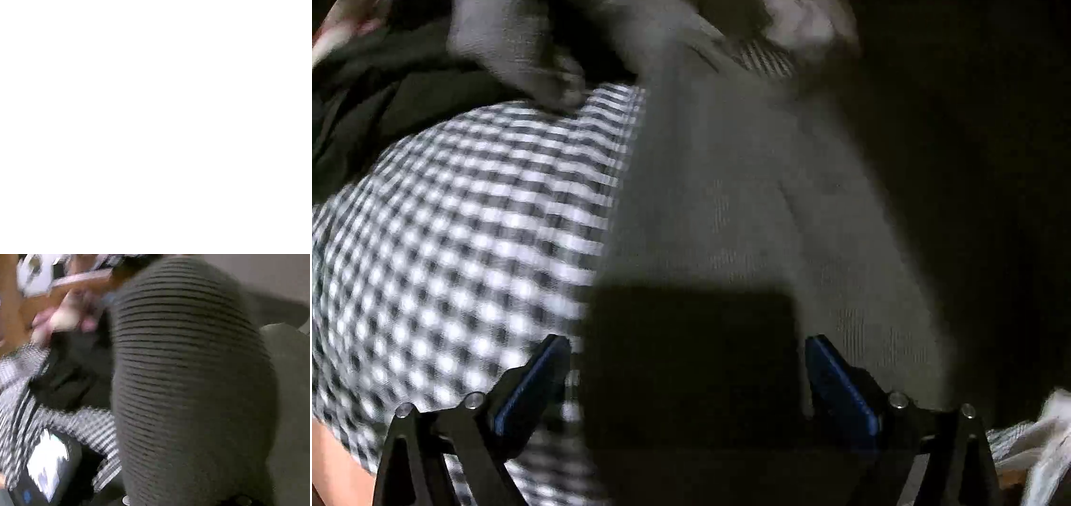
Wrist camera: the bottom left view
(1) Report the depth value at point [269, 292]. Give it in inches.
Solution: 41.5 inches.
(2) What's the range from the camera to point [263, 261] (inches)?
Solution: 39.8 inches.
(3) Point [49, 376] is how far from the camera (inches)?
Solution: 20.8 inches.
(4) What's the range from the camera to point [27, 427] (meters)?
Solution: 0.405 meters.
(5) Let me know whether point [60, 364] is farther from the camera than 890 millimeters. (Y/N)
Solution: N.
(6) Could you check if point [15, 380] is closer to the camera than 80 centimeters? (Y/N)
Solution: Y.
